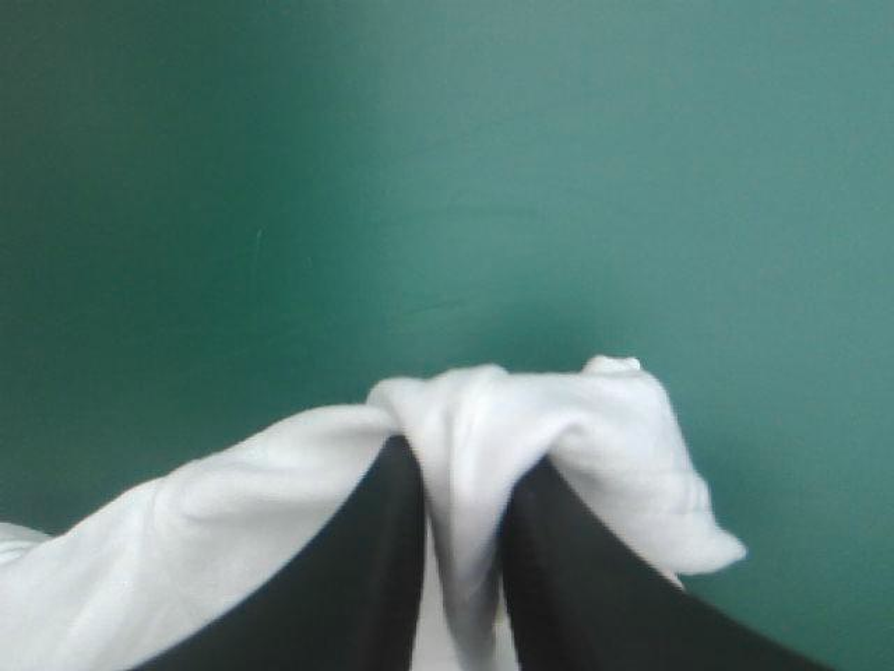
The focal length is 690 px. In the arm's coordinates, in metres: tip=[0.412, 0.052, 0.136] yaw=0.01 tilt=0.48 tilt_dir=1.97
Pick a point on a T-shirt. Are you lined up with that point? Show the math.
T-shirt: at (489, 421)
Going straight down, the gripper lands at: (453, 484)
Gap right in the picture ~ 0.008 m
Gap up in the picture ~ 0.012 m
Picture right, in the arm's axes = (cos(yaw), sin(yaw)) = (cos(0.01), sin(0.01)) = (1.000, 0.010)
Picture up, in the arm's axes = (-sin(yaw), cos(yaw)) = (-0.010, 1.000)
Move = gap right * picture right + gap up * picture up = 0.008 * (1.000, 0.010) + 0.012 * (-0.010, 1.000) = (0.008, 0.012) m
Target = tip + move = (0.412, 0.052) + (0.008, 0.012) = (0.420, 0.064) m
Length of the move = sqrt(0.008**2 + 0.012**2) = 0.014 m
Lined up (within 0.02 m)? 0.014 < 0.02, so yes
